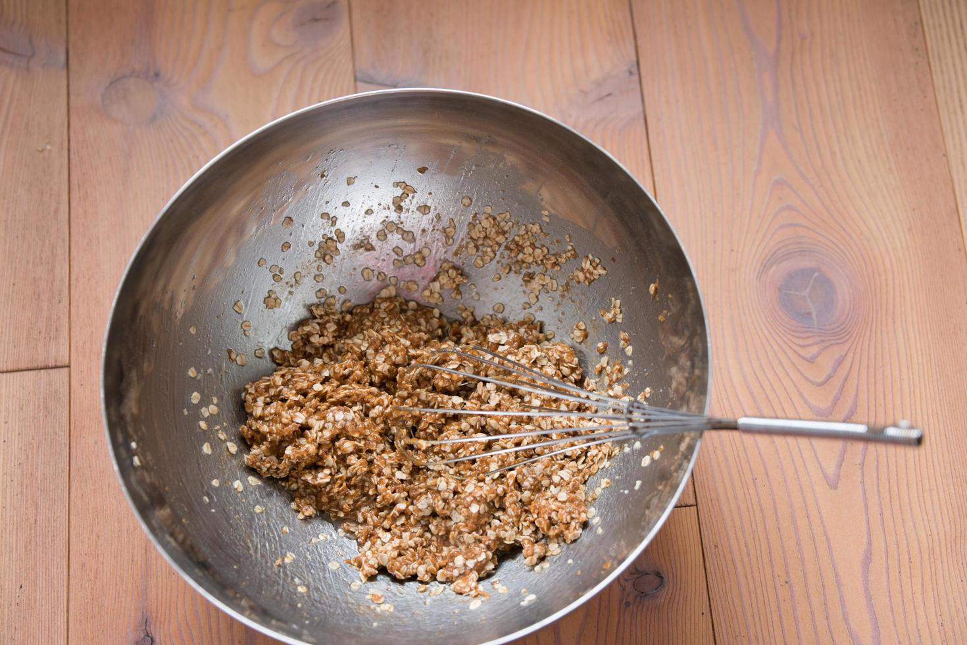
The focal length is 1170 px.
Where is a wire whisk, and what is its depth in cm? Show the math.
Pixel: (617, 415)
Endpoints: (400, 407), (923, 434)
Size in pixels = sqrt((923 - 400)**2 + (434 - 407)**2) = 524 px
Actual size ~ 28.4 cm
Distance = focal length * actual size / size in pixels = 1170 * 28.4 / 524 = 63.4 cm
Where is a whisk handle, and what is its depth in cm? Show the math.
Pixel: (833, 430)
Endpoints: (736, 422), (921, 436)
Size in pixels = sqrt((921 - 736)**2 + (436 - 422)**2) = 186 px
Actual size ~ 8.7 cm
Distance = focal length * actual size / size in pixels = 1170 * 8.7 / 186 = 54.7 cm
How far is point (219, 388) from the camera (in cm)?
70.6
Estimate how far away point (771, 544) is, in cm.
75.8
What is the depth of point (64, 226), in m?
0.788
